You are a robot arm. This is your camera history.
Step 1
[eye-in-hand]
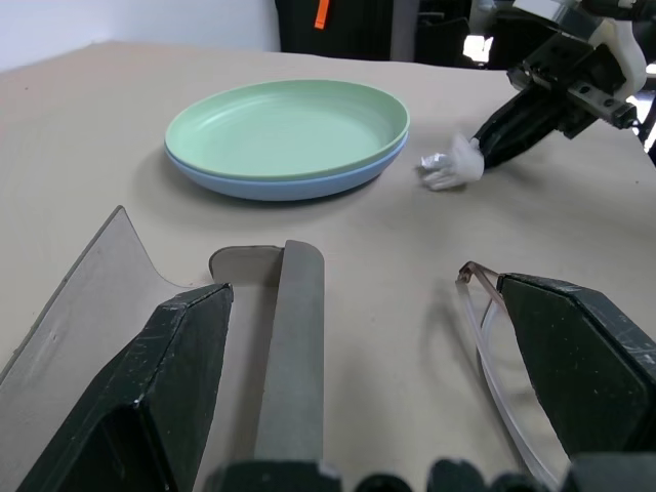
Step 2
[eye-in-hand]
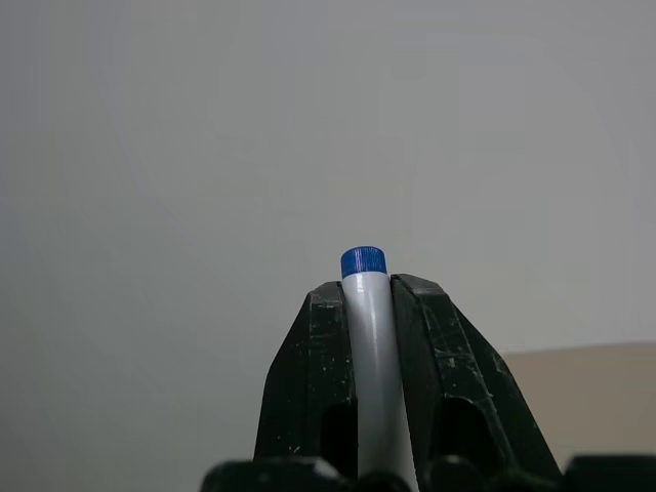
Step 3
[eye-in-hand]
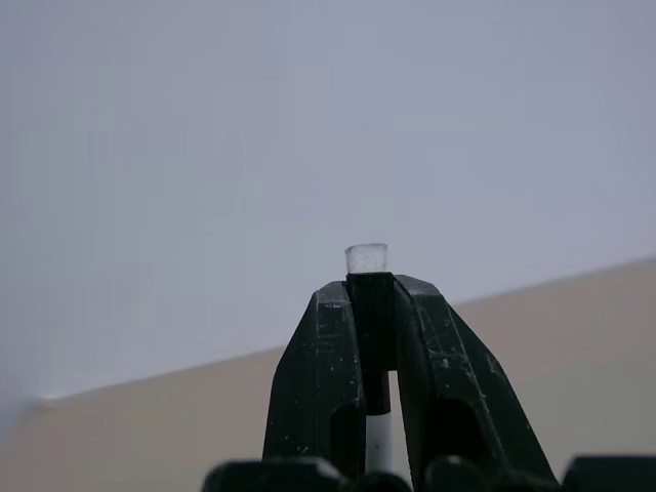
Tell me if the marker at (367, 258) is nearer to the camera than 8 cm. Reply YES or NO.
NO

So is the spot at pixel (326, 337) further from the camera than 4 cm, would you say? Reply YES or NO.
YES

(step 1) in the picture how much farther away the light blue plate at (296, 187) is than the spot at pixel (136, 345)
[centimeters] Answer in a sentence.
Relative to the spot at pixel (136, 345), the light blue plate at (296, 187) is further back by 19.0 cm.

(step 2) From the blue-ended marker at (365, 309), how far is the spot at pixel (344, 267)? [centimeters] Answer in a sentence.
In the real scene, the blue-ended marker at (365, 309) and the spot at pixel (344, 267) are separated by 1.5 cm, point to point.

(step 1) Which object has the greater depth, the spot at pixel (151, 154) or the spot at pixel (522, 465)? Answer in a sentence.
Between the spot at pixel (151, 154) and the spot at pixel (522, 465), the more distant from the lens is the spot at pixel (151, 154).

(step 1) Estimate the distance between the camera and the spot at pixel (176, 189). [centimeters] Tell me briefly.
The depth of the spot at pixel (176, 189) is 29.9 cm.

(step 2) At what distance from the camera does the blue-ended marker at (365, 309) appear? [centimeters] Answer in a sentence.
Judging by eye, the blue-ended marker at (365, 309) is 9.1 cm from the camera.

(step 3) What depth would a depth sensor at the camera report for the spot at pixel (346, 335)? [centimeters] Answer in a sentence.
Along the camera's viewing axis, the spot at pixel (346, 335) is 7.1 cm out.

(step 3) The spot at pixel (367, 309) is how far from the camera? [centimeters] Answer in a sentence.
From the lens, the spot at pixel (367, 309) is about 9.1 cm away.

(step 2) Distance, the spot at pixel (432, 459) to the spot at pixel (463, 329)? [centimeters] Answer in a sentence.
Going straight from the spot at pixel (432, 459) to the spot at pixel (463, 329) covers 2.2 cm.

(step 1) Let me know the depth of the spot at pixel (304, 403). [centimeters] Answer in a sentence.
Looking through the camera, the spot at pixel (304, 403) is about 12.2 cm away.

